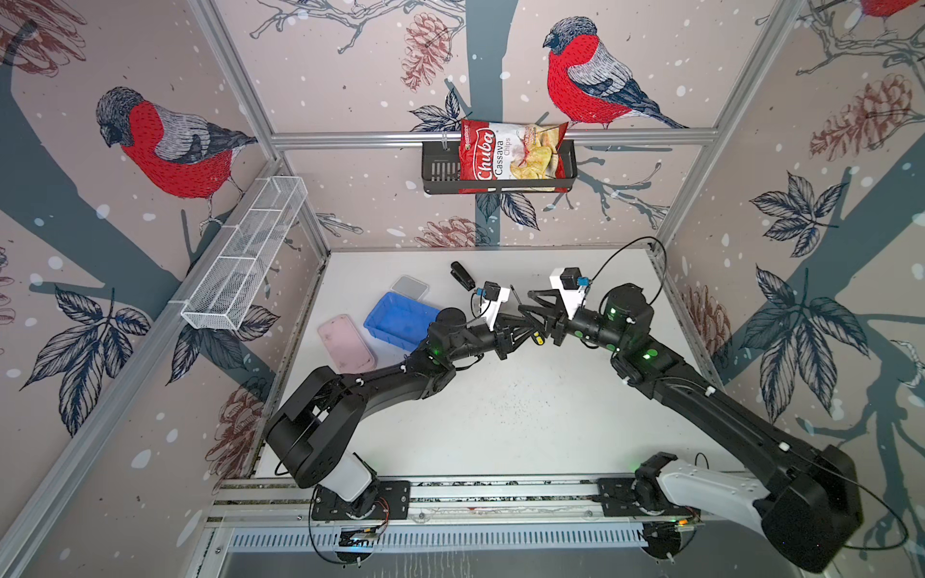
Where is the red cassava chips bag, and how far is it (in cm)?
(488, 150), 89.0 cm
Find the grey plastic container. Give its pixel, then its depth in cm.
(409, 286), 111.2 cm
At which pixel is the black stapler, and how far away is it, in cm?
(467, 282), 110.7 cm
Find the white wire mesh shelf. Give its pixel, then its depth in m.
(219, 300), 0.707 m
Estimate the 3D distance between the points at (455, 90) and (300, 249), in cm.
69.3
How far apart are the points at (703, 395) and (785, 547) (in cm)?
18.5
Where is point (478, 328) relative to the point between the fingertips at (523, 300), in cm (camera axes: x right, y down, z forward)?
-9.3, 5.5, -0.3
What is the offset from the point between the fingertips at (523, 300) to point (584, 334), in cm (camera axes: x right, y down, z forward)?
9.9, 5.5, -7.7
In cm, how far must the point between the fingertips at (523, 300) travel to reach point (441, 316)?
17.7
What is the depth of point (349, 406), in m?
0.454
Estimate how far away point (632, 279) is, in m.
1.171
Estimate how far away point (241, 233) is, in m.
0.792
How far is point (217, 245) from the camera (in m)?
0.738
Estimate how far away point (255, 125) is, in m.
0.892
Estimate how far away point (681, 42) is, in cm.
80.4
